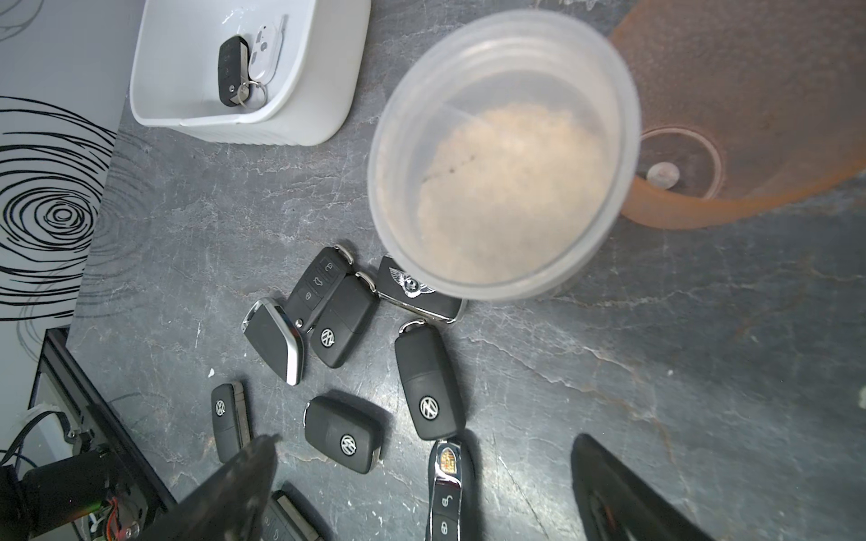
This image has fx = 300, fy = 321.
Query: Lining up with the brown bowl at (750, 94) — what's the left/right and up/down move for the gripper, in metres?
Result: right 0.129 m / up 0.092 m
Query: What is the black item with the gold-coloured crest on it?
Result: A car key fob
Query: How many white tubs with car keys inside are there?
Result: One
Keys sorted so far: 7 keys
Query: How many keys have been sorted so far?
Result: So far, 7 keys have been sorted.
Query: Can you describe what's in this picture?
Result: Several car keys lie scattered on a grey stone-look surface, near a white tub with keys in it, a translucent plastic container and a brownish-orange container.
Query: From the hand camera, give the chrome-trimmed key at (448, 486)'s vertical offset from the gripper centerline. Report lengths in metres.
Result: down 0.098 m
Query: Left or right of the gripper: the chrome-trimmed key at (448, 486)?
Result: right
